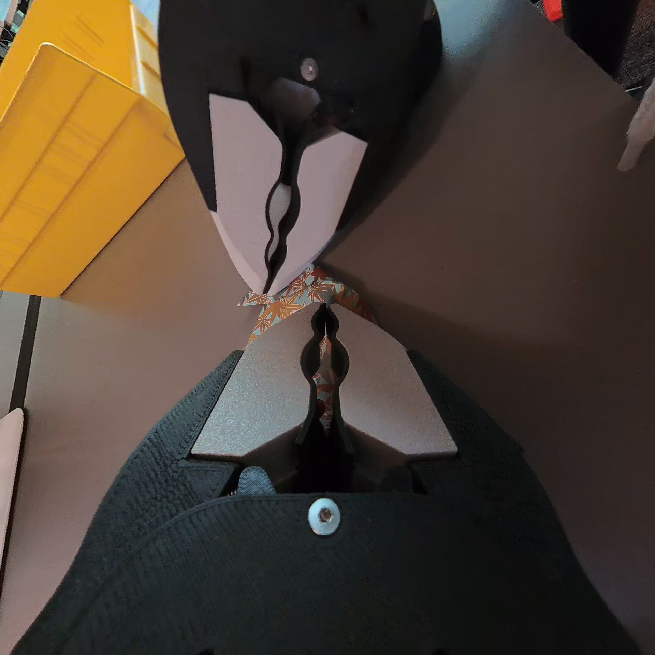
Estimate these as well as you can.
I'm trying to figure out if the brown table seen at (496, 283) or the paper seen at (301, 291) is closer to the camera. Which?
the brown table

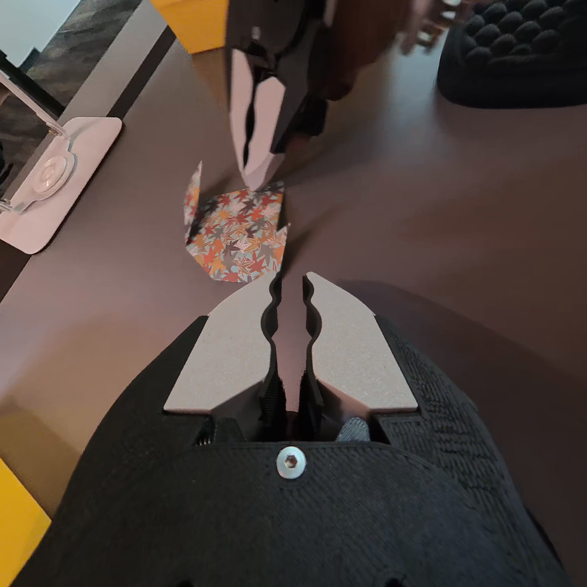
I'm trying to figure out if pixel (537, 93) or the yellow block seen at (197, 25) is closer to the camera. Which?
pixel (537, 93)

